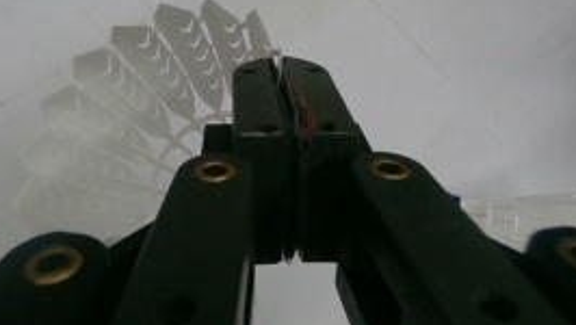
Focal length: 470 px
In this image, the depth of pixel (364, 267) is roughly eight centimetres.
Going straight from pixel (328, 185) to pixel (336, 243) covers one centimetre.
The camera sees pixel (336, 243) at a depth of nine centimetres.
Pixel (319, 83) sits eleven centimetres from the camera.
